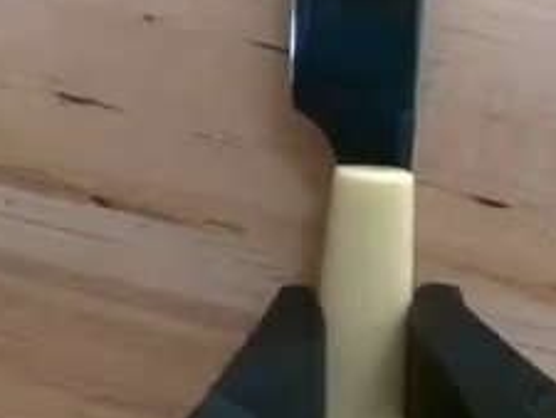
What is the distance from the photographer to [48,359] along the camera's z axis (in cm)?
9.1

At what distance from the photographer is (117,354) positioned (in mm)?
91

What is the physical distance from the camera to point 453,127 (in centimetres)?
8.2

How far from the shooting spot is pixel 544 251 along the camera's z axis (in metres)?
0.085

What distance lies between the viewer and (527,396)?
0.071 m

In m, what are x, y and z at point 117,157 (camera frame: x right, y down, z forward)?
(-0.017, -0.005, 0.083)

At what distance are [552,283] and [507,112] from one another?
0.064 feet

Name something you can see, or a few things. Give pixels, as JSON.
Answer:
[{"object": "knife", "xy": [362, 6]}]

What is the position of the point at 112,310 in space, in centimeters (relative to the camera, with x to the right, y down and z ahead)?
(-1.8, 1.1, 8.9)

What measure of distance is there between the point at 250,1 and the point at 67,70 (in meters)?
0.020

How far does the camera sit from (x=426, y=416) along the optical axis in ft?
0.253

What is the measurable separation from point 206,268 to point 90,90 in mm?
23

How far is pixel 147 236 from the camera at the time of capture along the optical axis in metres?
0.086

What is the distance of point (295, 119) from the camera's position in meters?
0.083

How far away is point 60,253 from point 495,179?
4.7 centimetres
